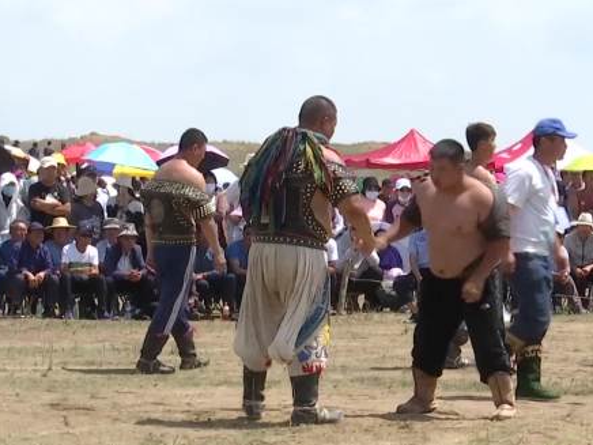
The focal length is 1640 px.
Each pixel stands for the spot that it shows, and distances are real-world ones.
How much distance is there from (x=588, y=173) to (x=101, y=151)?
783 cm

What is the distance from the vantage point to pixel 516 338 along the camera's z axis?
10.8 metres

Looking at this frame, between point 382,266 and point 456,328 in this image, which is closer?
point 456,328

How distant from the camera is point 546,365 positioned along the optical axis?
13906 millimetres

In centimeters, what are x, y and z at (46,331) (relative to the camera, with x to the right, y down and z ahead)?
(-260, 113, 1711)

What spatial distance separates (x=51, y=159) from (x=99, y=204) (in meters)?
0.87

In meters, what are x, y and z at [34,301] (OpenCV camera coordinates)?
(-3.17, 0.95, 19.86)

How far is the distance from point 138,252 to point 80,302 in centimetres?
95

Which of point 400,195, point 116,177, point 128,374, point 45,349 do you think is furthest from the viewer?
point 116,177

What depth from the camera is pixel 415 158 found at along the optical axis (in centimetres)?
3074

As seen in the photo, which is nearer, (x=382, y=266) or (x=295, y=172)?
(x=295, y=172)

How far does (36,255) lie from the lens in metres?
19.6

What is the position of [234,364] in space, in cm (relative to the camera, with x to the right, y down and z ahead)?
(-53, 120, 1394)

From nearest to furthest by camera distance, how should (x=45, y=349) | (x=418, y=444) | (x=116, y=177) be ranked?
(x=418, y=444) → (x=45, y=349) → (x=116, y=177)

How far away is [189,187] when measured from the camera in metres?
12.5

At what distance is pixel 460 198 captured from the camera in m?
9.88

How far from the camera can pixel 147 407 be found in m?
10.7

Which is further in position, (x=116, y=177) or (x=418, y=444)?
(x=116, y=177)

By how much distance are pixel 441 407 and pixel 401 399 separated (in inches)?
27.8

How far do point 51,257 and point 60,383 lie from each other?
772 cm

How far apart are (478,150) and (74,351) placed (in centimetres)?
534

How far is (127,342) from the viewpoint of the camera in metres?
15.9

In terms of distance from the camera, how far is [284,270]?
9.68 meters
